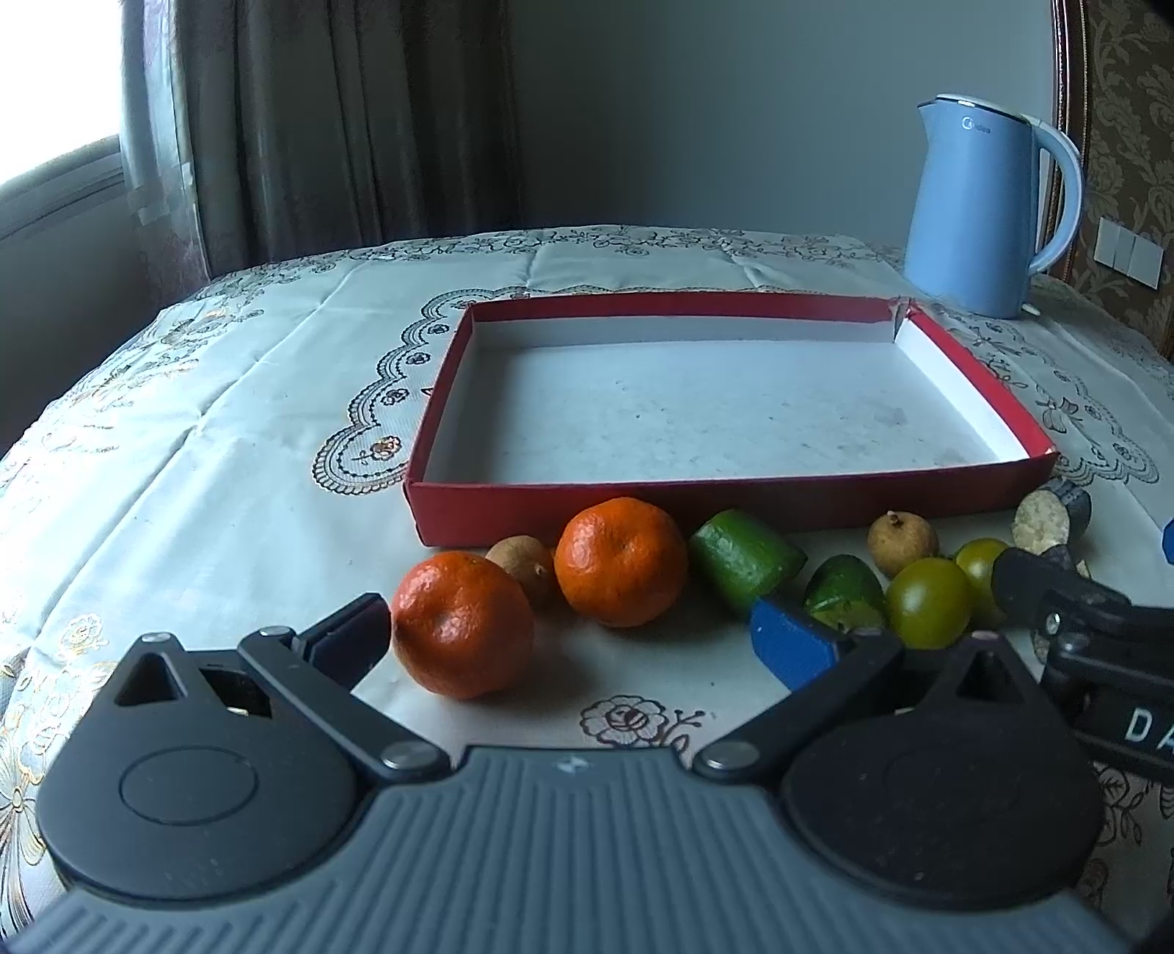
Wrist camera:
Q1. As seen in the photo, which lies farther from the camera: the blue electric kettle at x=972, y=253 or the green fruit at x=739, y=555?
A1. The blue electric kettle is the more distant one.

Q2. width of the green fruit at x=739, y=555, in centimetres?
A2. Around 2.8 centimetres, I'd say.

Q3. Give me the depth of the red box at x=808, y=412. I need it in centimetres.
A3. 28.8 centimetres or so.

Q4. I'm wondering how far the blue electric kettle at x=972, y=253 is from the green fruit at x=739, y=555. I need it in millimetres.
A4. Close to 495 millimetres.

